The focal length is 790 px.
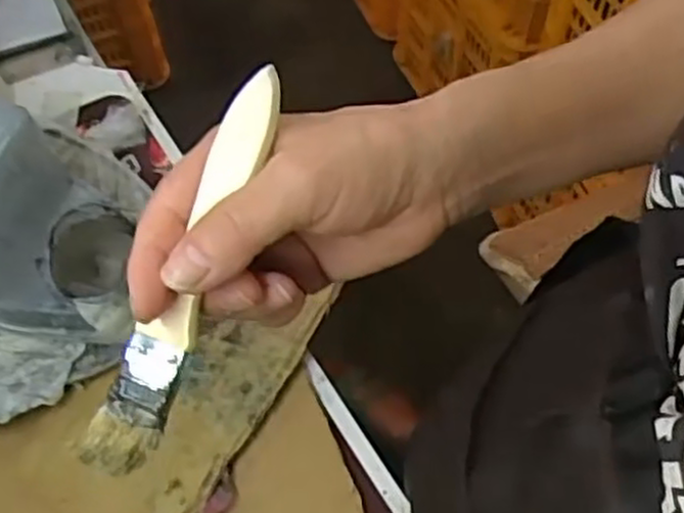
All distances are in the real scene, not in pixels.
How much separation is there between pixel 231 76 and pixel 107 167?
1123mm

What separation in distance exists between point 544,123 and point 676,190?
0.305ft

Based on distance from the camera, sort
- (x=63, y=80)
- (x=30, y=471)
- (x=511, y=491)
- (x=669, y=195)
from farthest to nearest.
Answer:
(x=63, y=80), (x=30, y=471), (x=511, y=491), (x=669, y=195)

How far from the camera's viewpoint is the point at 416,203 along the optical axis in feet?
0.955

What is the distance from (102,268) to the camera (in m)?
0.514

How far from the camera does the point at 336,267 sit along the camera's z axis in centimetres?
31.6

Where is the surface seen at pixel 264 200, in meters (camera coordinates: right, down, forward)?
(-0.025, -0.018, 0.257)

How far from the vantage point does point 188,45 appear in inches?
63.82

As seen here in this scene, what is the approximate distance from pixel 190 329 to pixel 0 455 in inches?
11.30

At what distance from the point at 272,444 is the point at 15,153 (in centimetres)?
23.2

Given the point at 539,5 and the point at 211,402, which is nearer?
the point at 211,402

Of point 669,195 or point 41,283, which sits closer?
point 669,195

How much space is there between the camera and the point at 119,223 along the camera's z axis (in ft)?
1.673

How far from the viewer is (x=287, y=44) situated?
66.05 inches

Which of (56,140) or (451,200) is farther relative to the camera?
(56,140)

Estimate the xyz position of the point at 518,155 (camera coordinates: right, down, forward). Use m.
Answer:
(0.069, -0.040, 0.315)

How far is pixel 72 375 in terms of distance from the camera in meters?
0.502

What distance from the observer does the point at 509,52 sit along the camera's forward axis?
1.199 metres

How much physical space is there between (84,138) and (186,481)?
28.4 cm

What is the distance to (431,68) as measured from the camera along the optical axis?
4.891 ft

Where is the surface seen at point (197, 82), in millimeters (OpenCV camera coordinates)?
(-303, -366, 1652)

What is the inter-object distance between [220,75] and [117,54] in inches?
8.43

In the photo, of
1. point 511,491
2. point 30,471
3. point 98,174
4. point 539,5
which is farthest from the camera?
point 539,5
